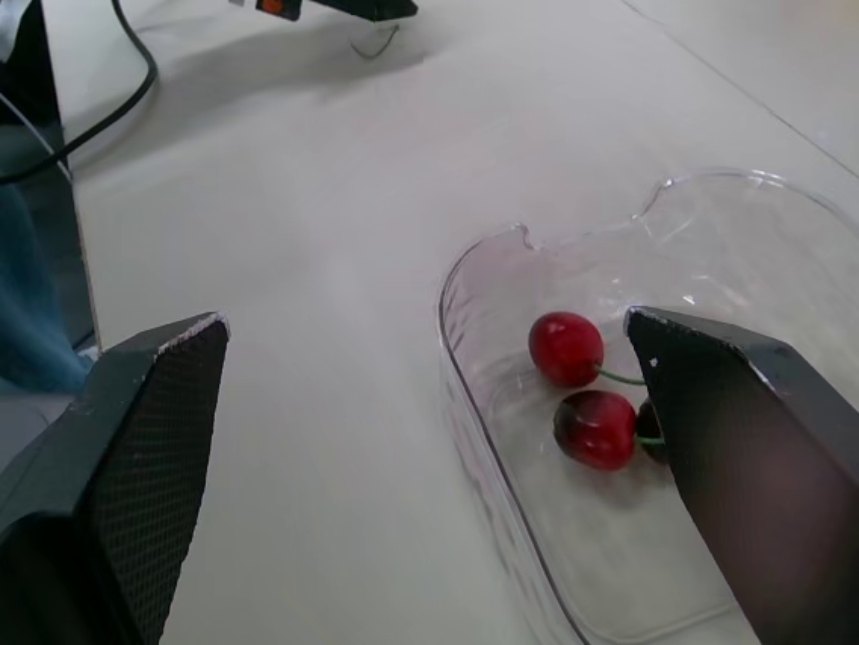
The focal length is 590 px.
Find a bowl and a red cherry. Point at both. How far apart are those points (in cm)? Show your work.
Bowl: pixel (605, 554), depth ~ 21.5 cm
Red cherry: pixel (595, 421), depth ~ 22.5 cm
Difference across the image ~ 4.7 cm
Depth difference = 22.5 - 21.5 = 1.0 cm
Straight-line distance = sqrt(difference across the image**2 + depth difference**2) = sqrt(4.7**2 + 1.0**2) = 4.8 cm
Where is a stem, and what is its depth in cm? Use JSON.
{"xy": [602, 371], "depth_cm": 25.1}
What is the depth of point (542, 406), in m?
0.25
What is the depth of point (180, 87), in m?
0.39
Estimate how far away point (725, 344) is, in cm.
7.5
